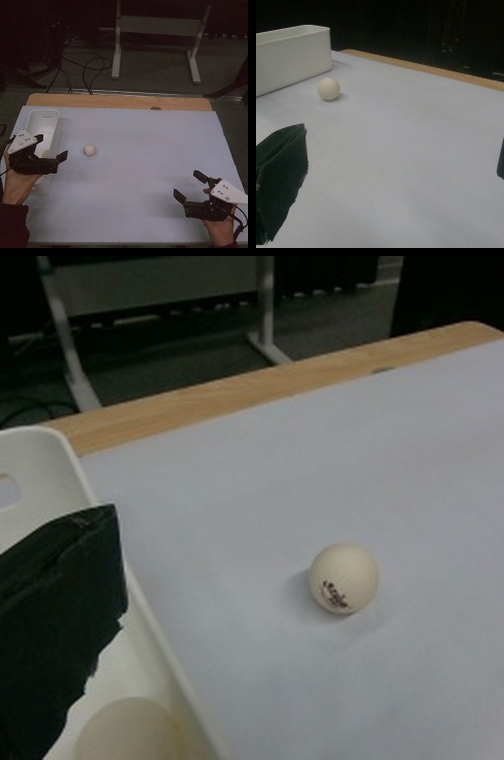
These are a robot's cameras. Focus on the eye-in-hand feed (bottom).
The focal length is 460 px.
width of the white ball at (343, 578) (mm):
40
